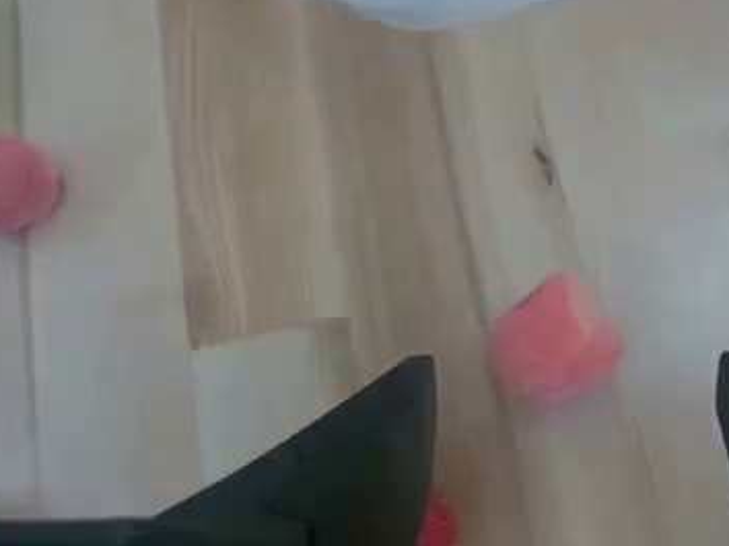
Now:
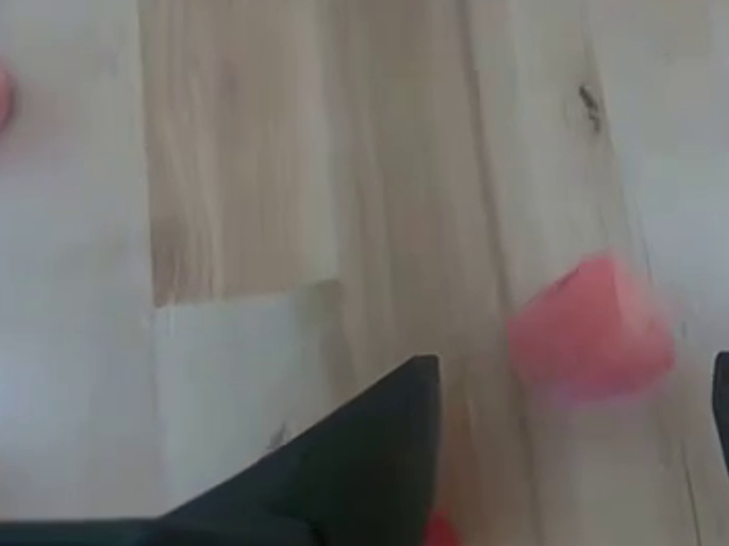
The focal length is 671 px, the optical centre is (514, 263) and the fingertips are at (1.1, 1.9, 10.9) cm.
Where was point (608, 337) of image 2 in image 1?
[568, 339]
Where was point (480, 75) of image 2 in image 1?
[453, 142]
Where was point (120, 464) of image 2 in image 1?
[163, 487]
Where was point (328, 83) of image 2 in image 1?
[328, 155]
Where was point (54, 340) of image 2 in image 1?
[104, 384]
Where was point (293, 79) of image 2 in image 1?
[299, 153]
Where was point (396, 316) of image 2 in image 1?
[392, 338]
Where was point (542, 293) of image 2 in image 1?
[512, 309]
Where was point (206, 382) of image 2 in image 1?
[237, 410]
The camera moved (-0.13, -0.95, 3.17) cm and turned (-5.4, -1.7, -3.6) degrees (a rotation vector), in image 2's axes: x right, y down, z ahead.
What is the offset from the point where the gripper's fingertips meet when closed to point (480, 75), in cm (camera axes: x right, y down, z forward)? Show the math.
In image 1: (453, 142)
Lens distortion: small
Corrected for the turn = (453, 142) rotated by (5.4, 1.7, 3.6) degrees = (482, 73)
Disparity in x = 482 - 480 = 2 px, too small to triangulate
Depth by eye ≈ 15.0 cm
Right of the camera = (x - centre x) × depth / focal length = (480 - 514) × 15.0 / 671 = -0.8 cm
Down from the camera = (y - centre y) × depth / focal length = (75 - 263) × 15.0 / 671 = -4.2 cm
From the fingertips = (right, down, depth) - fingertips = (-0.8, -4.2, 15.0) - (1.1, 1.9, 10.9) = (-1.9, -6.1, 4.1) cm
Is that point where the fingertips would close? no
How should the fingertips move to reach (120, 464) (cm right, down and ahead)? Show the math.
In image 1: (163, 487)
Lens distortion: small
Corrected for the turn = (163, 487) rotated by (5.4, 1.7, 3.6) degrees = (185, 395)
Disparity in y = 395 - 464 = -69 px
Pixels from centre = 395 - 263 = 132 px
Depth = (focal length × move down - pixels from centre × move ahead) / disparity = (671 × (-0.95) - 132 × 3.17) / (-69) = (-637.45 - 418.44) / (-69) = -1055.89 / (-69) = 15.3 cm
Right of the camera = (x - centre x) × depth / focal length = (120 - 514) × 15.3 / 671 = -9.0 cm
Down from the camera = (y - centre y) × depth / focal length = (464 - 263) × 15.3 / 671 = 4.6 cm
From the fingertips = (right, down, depth) - fingertips = (-9.0, 4.6, 15.3) - (1.1, 1.9, 10.9) = (-10.1, 2.7, 4.4) cm
Is that point where the fingertips would close? no
